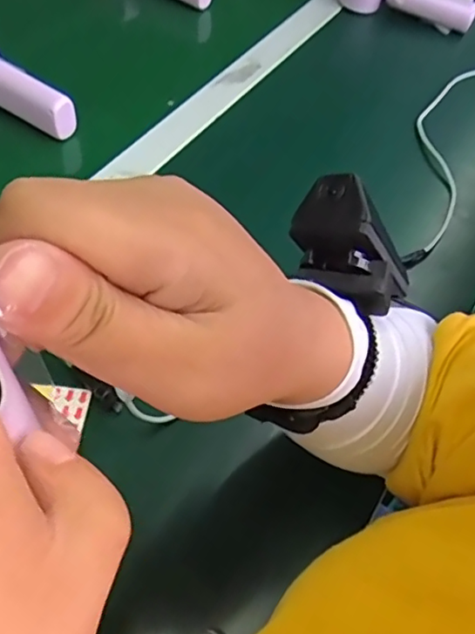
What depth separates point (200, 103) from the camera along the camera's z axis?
63.7 centimetres

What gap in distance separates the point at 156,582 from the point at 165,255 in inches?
15.56

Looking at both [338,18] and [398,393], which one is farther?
[338,18]

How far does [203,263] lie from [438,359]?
0.196m

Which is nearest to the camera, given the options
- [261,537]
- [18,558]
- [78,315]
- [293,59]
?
[18,558]

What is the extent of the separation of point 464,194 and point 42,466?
0.511 meters

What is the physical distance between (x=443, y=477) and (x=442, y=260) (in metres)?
0.253

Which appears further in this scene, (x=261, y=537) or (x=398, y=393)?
(x=261, y=537)

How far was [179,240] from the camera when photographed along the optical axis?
13.7 cm

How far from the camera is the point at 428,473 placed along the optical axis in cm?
29.1

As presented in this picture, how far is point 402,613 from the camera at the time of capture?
21.8cm

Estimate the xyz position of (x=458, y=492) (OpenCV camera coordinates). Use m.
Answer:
(0.100, 0.080, 0.270)

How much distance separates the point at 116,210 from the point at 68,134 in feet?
1.536

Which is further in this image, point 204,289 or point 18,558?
point 204,289

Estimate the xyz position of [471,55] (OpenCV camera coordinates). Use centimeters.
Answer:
(30.7, -34.3, 76.7)

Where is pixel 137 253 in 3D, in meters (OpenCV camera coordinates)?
(-0.023, -0.015, 0.133)

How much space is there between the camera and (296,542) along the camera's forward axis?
0.446 m

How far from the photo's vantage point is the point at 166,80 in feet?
2.881

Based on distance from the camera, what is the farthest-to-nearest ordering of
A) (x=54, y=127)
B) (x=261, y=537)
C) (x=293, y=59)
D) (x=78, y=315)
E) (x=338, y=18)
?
1. (x=338, y=18)
2. (x=293, y=59)
3. (x=54, y=127)
4. (x=261, y=537)
5. (x=78, y=315)

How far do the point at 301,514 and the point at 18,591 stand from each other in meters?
0.361

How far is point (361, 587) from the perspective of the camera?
9.53 inches

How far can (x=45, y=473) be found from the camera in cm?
12.4

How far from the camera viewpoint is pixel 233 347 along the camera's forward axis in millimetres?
145
